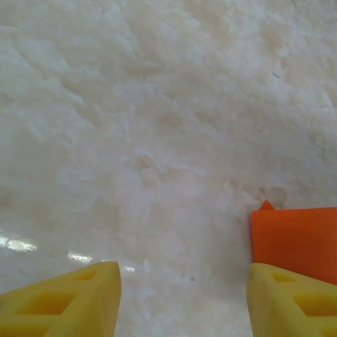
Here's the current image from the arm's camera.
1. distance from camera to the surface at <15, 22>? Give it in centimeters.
25 centimeters, roughly.
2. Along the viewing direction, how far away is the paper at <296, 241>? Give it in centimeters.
24 centimeters, roughly.
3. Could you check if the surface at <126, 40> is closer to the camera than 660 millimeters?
Yes
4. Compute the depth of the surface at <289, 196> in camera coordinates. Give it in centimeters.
Close to 31 centimeters.
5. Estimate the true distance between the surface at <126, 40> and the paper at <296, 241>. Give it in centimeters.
25 centimeters
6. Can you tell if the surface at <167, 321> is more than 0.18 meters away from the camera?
Yes
